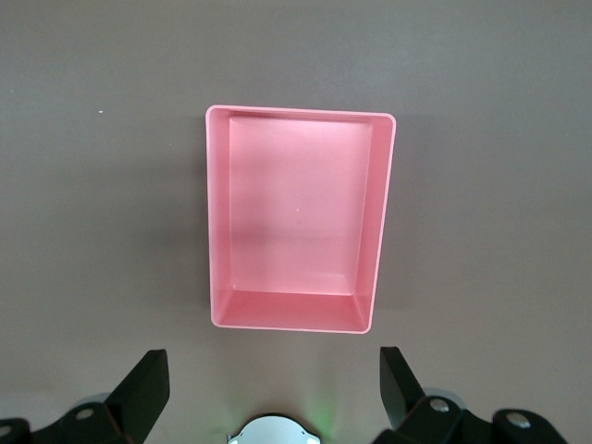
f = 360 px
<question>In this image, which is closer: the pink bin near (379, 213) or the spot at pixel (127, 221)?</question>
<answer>the pink bin near (379, 213)</answer>
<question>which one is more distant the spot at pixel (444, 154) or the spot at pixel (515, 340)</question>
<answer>the spot at pixel (515, 340)</answer>
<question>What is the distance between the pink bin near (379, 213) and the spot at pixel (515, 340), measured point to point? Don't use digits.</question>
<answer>forty centimetres</answer>
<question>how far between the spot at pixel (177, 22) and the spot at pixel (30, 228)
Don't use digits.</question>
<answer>forty-two centimetres</answer>
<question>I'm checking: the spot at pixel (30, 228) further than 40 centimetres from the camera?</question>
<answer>yes</answer>
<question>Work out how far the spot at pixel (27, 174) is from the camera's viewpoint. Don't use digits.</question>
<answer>fifty-eight centimetres</answer>
